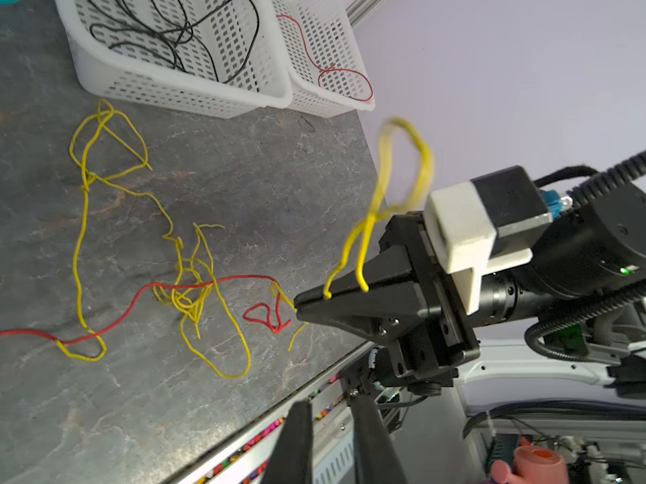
Measured from the camera, pixel 243,435 is 382 millimeters away.
The estimated depth of pixel 138,440 from the camera is 305 millimeters.
Of pixel 96,106 and pixel 66,266, the one farther from the camera is pixel 96,106.
